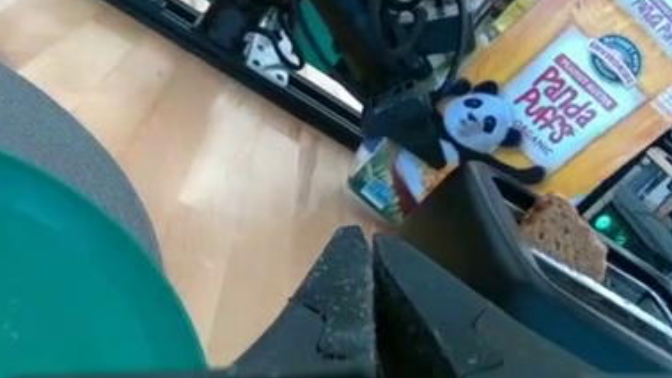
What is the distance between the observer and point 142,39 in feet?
1.818

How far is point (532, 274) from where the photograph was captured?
0.812ft

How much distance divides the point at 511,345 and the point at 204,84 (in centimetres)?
53.1

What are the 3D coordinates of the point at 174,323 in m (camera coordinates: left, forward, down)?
(0.076, 0.269, 0.063)

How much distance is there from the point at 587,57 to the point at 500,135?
85 millimetres

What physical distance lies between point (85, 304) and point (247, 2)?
0.401m

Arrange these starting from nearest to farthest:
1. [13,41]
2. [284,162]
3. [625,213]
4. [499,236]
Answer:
[499,236]
[13,41]
[284,162]
[625,213]

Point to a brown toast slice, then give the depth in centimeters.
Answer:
(562, 229), 31.9 centimeters

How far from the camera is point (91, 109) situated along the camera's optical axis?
0.417 metres

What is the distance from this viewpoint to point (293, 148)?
1.875 ft

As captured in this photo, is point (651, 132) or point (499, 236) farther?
point (651, 132)

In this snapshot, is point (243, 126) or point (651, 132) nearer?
point (651, 132)

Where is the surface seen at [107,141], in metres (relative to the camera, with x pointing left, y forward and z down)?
(0.162, 0.401, -0.034)

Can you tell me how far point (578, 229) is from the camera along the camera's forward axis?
32.1 centimetres

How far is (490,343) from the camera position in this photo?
67 millimetres

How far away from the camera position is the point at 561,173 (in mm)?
479

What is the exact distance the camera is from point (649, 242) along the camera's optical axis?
3.020 meters

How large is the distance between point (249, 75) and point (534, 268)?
17.15 inches
